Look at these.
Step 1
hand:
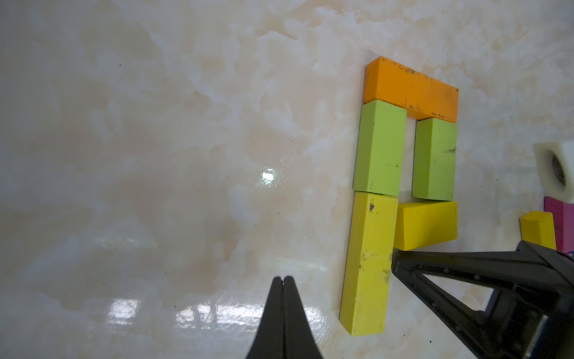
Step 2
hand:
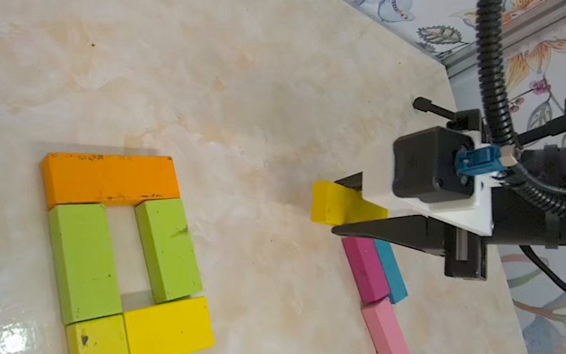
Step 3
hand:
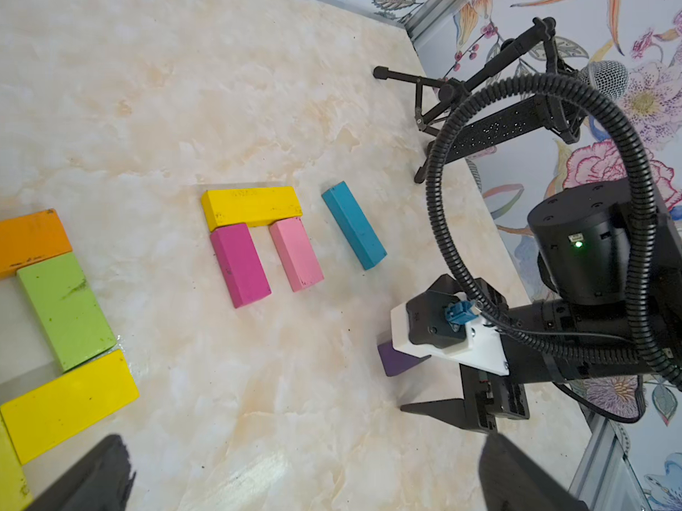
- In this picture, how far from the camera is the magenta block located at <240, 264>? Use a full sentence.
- The camera sees the magenta block located at <240, 264> at a depth of 28.7 centimetres.
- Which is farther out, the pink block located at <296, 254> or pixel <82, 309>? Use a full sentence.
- Between pixel <82, 309> and the pink block located at <296, 254>, the one that lies farther from the camera is the pink block located at <296, 254>.
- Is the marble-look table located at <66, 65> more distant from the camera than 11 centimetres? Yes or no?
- yes
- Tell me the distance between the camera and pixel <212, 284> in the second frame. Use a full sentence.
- The distance from the camera to pixel <212, 284> in the second frame comes out to 28.4 centimetres.
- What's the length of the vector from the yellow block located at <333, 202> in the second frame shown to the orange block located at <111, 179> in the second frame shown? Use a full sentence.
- The direct distance between the yellow block located at <333, 202> in the second frame shown and the orange block located at <111, 179> in the second frame shown works out to 15.9 centimetres.
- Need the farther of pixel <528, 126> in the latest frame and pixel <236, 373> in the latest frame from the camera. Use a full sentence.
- Between pixel <528, 126> in the latest frame and pixel <236, 373> in the latest frame, the one lying at greater depth is pixel <528, 126> in the latest frame.
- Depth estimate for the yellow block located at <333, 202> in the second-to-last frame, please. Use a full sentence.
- The distance from the camera to the yellow block located at <333, 202> in the second-to-last frame comes out to 31.8 centimetres.
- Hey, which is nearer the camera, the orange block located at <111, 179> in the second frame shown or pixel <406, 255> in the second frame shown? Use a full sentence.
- Of the orange block located at <111, 179> in the second frame shown and pixel <406, 255> in the second frame shown, the camera is closer to the orange block located at <111, 179> in the second frame shown.
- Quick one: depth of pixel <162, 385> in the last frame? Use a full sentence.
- The distance from the camera to pixel <162, 385> in the last frame comes out to 23.5 centimetres.
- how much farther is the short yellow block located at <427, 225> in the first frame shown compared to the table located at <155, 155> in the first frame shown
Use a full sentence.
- Taking the table located at <155, 155> in the first frame shown as the reference, the short yellow block located at <427, 225> in the first frame shown is farther away by 4.8 centimetres.
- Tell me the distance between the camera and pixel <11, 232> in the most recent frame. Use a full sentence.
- The distance between the lens and pixel <11, 232> in the most recent frame is 19.4 centimetres.
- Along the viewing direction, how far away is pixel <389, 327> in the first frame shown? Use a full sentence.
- Along the camera's viewing axis, pixel <389, 327> in the first frame shown is 16.2 centimetres out.
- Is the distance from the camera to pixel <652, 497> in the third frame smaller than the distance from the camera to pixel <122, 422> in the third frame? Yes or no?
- no
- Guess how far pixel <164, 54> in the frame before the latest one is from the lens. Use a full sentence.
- The camera sees pixel <164, 54> in the frame before the latest one at a depth of 32.5 centimetres.
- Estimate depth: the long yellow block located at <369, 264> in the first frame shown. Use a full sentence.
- The long yellow block located at <369, 264> in the first frame shown is at a depth of 13.6 centimetres.
